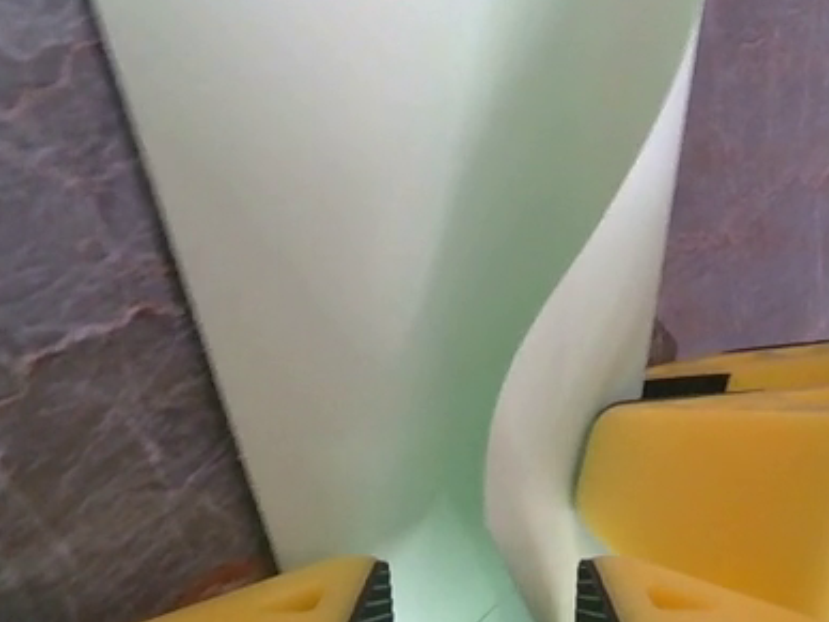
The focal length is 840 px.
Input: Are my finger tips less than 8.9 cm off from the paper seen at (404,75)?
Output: Yes
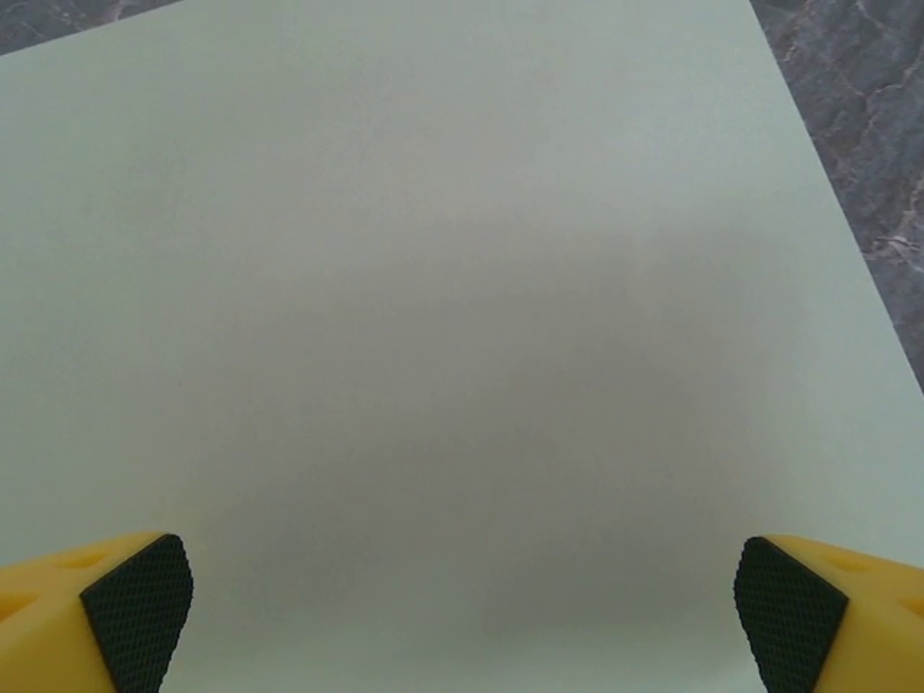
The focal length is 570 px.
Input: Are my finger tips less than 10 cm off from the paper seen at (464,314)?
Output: Yes
